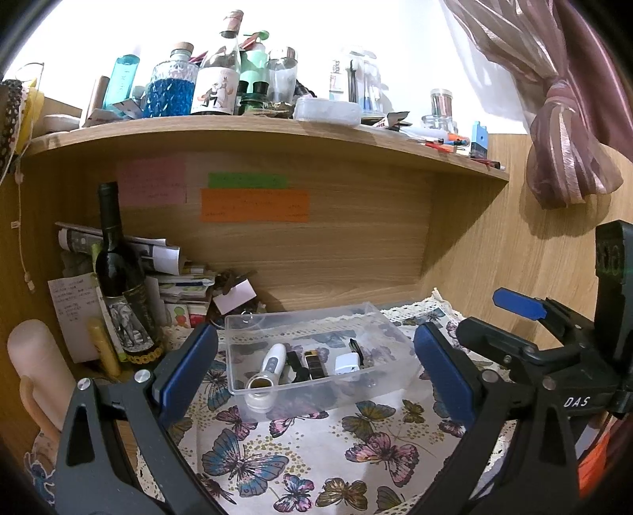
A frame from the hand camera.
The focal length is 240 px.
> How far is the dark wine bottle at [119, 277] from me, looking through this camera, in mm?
around 224 millimetres
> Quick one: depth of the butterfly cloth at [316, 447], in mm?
around 229 millimetres
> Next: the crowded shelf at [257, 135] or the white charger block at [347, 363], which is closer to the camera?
the crowded shelf
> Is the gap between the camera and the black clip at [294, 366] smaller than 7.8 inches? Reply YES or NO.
NO
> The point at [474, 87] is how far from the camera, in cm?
around 38.2 centimetres
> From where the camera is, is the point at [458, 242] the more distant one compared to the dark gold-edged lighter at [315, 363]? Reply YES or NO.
YES
